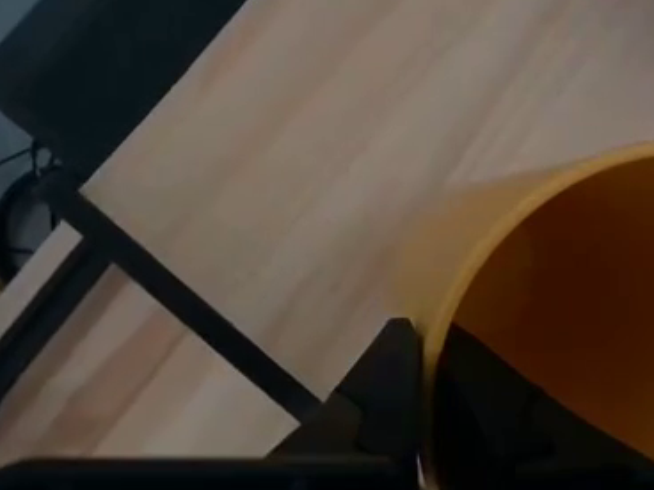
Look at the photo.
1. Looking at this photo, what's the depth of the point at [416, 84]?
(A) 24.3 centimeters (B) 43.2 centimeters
A
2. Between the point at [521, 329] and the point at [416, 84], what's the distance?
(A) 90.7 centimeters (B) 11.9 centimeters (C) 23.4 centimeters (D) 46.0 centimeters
B
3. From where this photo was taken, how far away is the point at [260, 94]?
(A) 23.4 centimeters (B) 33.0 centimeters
A
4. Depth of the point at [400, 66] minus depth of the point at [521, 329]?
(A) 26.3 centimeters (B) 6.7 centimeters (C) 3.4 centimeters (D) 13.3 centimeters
B
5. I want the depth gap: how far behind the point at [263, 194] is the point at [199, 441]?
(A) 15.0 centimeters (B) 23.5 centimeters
A
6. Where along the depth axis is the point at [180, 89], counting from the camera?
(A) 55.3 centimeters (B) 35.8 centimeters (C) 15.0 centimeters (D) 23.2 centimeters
D
